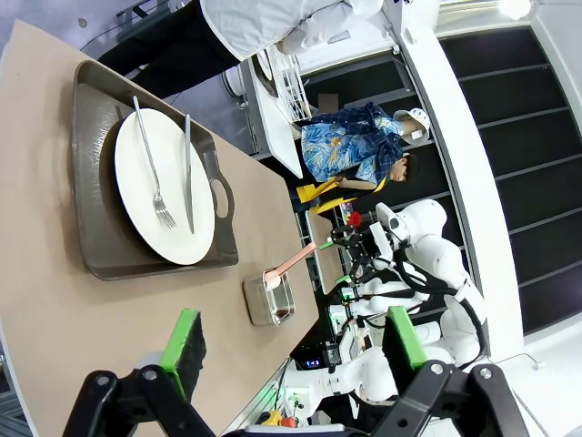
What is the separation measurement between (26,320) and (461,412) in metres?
0.332

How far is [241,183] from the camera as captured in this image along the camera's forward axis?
861 mm

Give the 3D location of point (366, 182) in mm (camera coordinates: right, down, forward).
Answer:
(493, -267, 2100)

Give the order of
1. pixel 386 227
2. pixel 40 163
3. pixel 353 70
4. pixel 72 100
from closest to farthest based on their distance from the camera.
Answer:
pixel 40 163, pixel 72 100, pixel 386 227, pixel 353 70

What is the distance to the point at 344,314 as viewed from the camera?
7.245 feet

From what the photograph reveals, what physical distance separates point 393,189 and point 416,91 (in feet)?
4.845

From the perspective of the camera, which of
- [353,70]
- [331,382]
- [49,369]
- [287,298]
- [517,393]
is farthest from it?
[353,70]

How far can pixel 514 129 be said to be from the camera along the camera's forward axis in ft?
12.031

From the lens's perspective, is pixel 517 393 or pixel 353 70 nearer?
pixel 517 393

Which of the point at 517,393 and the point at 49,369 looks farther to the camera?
the point at 517,393

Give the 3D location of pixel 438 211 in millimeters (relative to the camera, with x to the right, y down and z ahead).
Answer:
(387, -31, 803)

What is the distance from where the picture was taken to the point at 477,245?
3858 mm

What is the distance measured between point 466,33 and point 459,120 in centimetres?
146.0

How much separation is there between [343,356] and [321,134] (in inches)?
59.07

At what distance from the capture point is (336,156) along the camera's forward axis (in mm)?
2047

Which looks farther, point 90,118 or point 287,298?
point 287,298

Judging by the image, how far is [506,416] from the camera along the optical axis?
2.62 inches

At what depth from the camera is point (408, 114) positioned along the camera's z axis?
73.95 inches

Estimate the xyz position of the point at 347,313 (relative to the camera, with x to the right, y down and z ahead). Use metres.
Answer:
(0.401, 0.623, 2.219)

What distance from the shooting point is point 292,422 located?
84.1cm

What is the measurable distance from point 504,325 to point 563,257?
1.288 m

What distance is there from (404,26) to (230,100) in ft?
8.951

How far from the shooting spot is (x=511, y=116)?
12.028 ft
